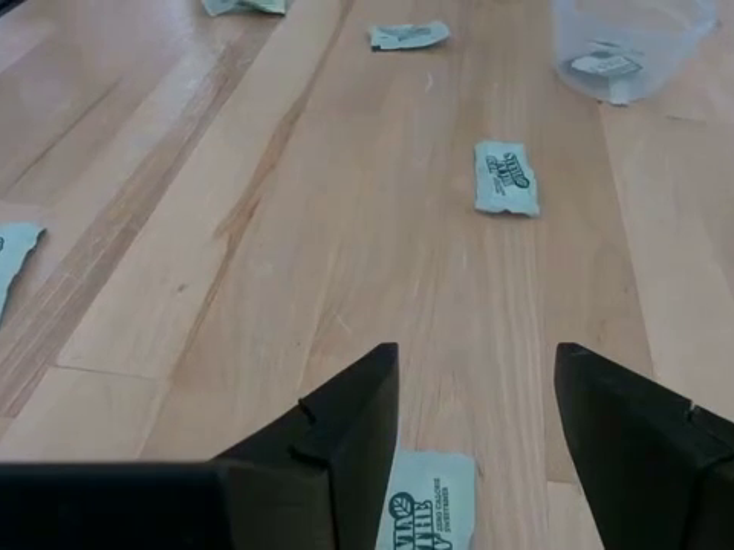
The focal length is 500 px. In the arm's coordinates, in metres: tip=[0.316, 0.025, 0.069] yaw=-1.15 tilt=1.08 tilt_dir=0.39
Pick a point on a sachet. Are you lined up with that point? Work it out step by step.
Sachet: pixel (428, 517)
Where the gripper would land, going straight down: (439, 492)
Gap right in the image ~ -0.004 m
Gap up in the image ~ -0.008 m
Image right, in the arm's axes = (cos(yaw), sin(yaw)) = (cos(-1.15), sin(-1.15)) = (0.408, -0.913)
Image up, in the arm's axes = (-sin(yaw), cos(yaw)) = (0.913, 0.408)
Move = gap right * image right + gap up * image up = -0.004 * (0.408, -0.913) + (-0.008) * (0.913, 0.408) = (-0.009, 0.000) m
Target = tip + move = (0.316, 0.025) + (-0.009, 0.000) = (0.307, 0.025) m
Distance to move = sqrt((-0.009)**2 + 0.000**2) = 0.009 m
Lined up (within 0.02 m)? 0.009 < 0.02, so yes
